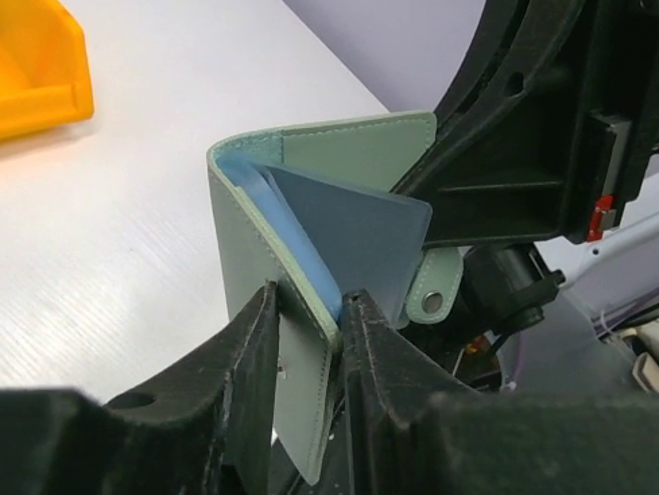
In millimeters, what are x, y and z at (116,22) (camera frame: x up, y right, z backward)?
(229, -216, -532)

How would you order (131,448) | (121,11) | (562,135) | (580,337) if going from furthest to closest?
(580,337) → (121,11) → (562,135) → (131,448)

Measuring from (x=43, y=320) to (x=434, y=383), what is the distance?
339 mm

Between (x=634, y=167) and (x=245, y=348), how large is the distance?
0.161m

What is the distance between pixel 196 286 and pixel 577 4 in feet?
1.131

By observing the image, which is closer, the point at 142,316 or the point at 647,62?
the point at 647,62

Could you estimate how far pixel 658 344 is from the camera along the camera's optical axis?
806 millimetres

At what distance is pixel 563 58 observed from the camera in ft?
0.580

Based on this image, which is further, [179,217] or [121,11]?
[121,11]

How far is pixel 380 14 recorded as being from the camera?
0.730 m

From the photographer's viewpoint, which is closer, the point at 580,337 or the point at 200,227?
the point at 200,227

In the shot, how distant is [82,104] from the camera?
1.343 ft

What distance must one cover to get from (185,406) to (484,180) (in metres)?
0.154

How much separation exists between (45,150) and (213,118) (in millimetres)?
176

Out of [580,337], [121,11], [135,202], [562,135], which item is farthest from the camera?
[580,337]

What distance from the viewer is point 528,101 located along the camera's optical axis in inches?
7.21

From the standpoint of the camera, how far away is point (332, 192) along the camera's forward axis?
0.183 m

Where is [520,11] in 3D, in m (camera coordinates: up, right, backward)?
(0.084, 0.068, -0.182)

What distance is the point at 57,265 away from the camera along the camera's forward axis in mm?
373

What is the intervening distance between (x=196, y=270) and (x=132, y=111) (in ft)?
0.548

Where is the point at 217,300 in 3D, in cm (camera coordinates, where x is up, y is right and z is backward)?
(-4.3, -9.1, -43.6)

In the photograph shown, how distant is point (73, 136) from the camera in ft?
1.422

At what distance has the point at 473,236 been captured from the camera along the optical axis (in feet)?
0.671
